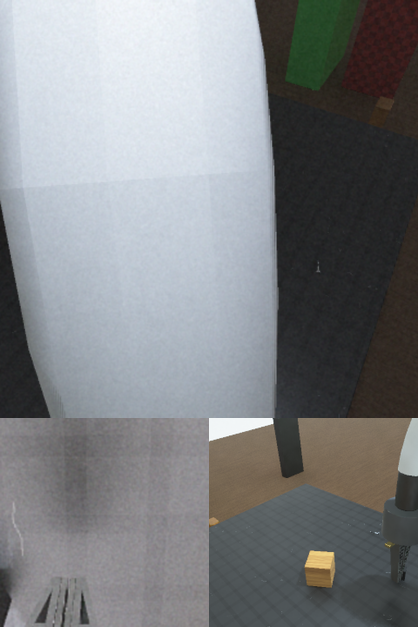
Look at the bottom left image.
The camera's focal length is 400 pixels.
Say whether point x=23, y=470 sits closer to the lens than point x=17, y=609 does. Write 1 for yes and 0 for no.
1
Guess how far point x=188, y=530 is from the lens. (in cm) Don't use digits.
eighteen centimetres
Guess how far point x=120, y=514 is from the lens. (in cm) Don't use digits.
seventeen centimetres
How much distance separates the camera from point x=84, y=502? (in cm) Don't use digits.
seventeen centimetres
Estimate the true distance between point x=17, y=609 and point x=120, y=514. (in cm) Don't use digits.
seven centimetres
